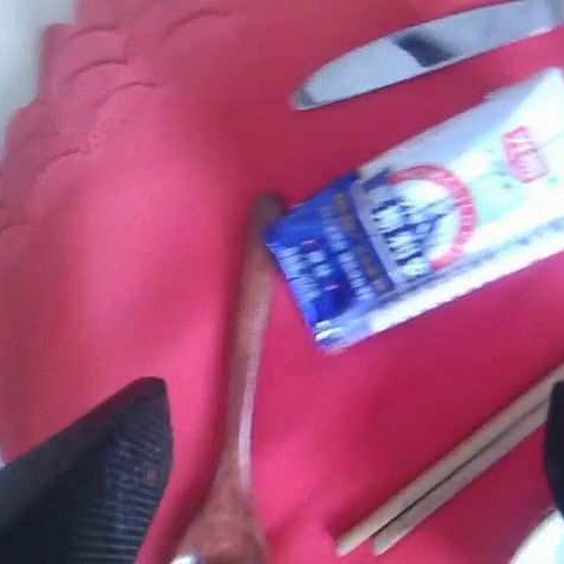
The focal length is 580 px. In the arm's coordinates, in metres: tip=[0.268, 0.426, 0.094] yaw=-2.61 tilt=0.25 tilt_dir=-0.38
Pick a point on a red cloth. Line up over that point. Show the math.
Red cloth: pixel (143, 152)
Going straight down, the gripper lands at: (389, 336)
Offset right in the image ≈ -0.104 m
Offset up in the image ≈ 0.056 m
Image right, in the arm's axes = (cos(yaw), sin(yaw)) = (cos(-2.61), sin(-2.61)) = (-0.862, -0.507)
Image up, in the arm's axes = (-sin(yaw), cos(yaw)) = (0.507, -0.862)
Move = offset right * image right + offset up * image up = -0.104 * (-0.862, -0.507) + 0.056 * (0.507, -0.862) = (0.118, 0.004) m
Target = tip + move = (0.268, 0.426) + (0.118, 0.004) = (0.386, 0.430) m
Distance to move = sqrt(0.118^2 + 0.004^2) = 0.118 m
Already lined up (within 0.02 m)? 0.118 >= 0.02, so no
